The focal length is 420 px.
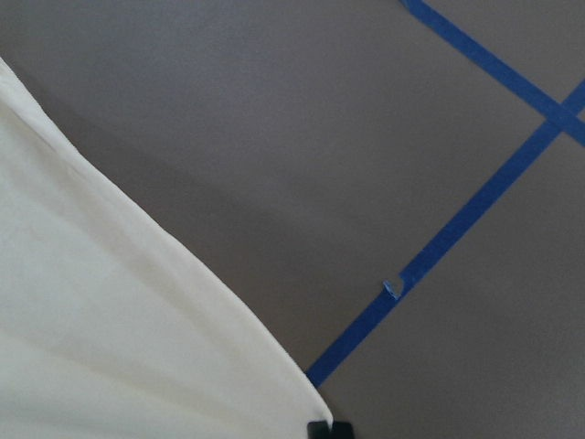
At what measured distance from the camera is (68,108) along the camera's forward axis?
274mm

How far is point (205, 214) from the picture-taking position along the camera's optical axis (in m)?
0.249

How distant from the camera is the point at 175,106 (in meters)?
0.262

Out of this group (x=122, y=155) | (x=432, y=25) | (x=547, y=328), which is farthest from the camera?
(x=122, y=155)

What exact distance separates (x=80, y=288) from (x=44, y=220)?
0.046m

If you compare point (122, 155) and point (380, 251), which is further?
point (122, 155)

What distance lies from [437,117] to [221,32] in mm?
142

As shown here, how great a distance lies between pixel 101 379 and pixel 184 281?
0.069 metres

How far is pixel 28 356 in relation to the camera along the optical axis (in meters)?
0.232

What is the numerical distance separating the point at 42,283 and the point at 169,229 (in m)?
0.077

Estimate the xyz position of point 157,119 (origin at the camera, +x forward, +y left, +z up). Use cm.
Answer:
(26.3, 8.5, 6.1)

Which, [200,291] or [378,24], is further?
[378,24]

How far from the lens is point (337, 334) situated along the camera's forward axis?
228 mm

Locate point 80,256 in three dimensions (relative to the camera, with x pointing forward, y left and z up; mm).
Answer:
(236, 119, -21)

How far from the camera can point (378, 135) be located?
0.239 metres

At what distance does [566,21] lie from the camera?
0.231 m

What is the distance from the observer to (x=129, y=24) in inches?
10.87

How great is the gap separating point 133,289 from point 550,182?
227 millimetres

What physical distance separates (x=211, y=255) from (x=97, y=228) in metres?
0.064

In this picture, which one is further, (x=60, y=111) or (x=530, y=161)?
(x=60, y=111)

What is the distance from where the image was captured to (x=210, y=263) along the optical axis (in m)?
0.245

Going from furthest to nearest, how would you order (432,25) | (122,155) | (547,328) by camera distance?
1. (122,155)
2. (432,25)
3. (547,328)

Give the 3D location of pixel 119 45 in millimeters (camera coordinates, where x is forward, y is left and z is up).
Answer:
(275, 114, 113)
